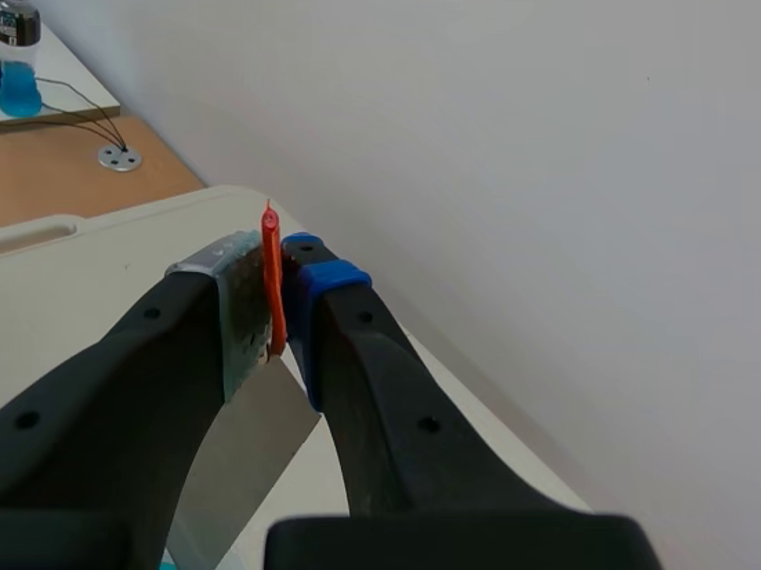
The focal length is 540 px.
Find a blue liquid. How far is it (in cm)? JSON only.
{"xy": [20, 100], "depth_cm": 92.4}
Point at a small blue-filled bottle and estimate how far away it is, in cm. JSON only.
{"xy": [17, 31], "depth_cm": 83.3}
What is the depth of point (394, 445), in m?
0.062
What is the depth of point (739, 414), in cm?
49.6
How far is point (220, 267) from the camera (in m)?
0.105
